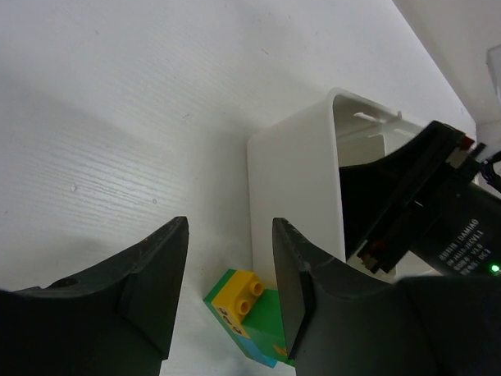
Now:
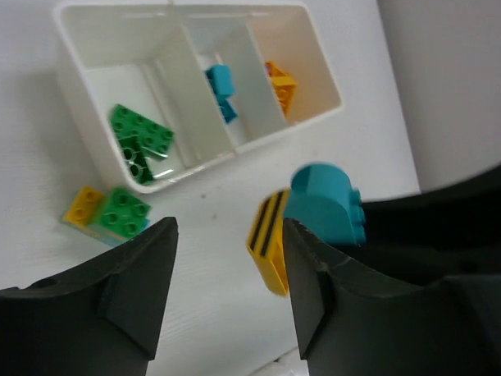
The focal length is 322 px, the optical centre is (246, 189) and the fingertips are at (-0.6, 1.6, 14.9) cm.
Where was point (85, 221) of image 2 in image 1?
[243, 318]
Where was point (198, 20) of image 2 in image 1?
[398, 134]
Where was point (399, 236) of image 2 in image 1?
out of view
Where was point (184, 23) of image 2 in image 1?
[387, 133]
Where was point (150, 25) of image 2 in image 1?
[363, 125]
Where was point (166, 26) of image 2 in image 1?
[372, 131]
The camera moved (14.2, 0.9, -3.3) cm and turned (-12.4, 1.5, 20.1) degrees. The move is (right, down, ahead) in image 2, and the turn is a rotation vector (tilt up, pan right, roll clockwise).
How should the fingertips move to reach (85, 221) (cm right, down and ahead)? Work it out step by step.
Match in image 1: (243, 318)
Lens distortion: small
With the camera's turn undone = (243, 318) rotated by (12.4, -1.5, -20.1) degrees = (265, 239)
Disparity in x = 265 − 85 = 180 px
Pixels from centre = 265 − 246 = 19 px
Depth = (focal length × move right − pixels from centre × move ahead) / disparity = (322 × 14.2 − 19 × (-3.3)) / 180 = (4572.4 − (-62.7)) / 180 = 4635.1 / 180 = 25.8 cm
Right of the camera ≈ -13.1 cm
Down from the camera ≈ 2.6 cm
From the fingertips = (right, down, depth) − fingertips = (-13.1, 2.6, 25.8) − (-0.6, 1.6, 14.9) = (-12.5, 1.0, 10.9) cm
Between the fingers? no
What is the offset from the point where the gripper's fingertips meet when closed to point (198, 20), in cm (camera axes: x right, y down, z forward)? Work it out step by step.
Match in image 1: (398, 134)
Lens distortion: small
With the camera's turn undone = (398, 134) rotated by (12.4, -1.5, -20.1) degrees = (357, 8)
Disparity in x = 357 − 198 = 159 px
Pixels from centre = 357 − 246 = 111 px
Depth = (focal length × move right − pixels from centre × move ahead) / disparity = (322 × 14.2 − 111 × (-3.3)) / 159 = (4572.4 − (-366.3)) / 159 = 4938.7 / 159 = 31.1 cm
Right of the camera ≈ -4.7 cm
Down from the camera ≈ -16.5 cm
From the fingertips = (right, down, depth) − fingertips = (-4.7, -16.5, 31.1) − (-0.6, 1.6, 14.9) = (-4.1, -18.1, 16.2) cm
Between the fingers? no
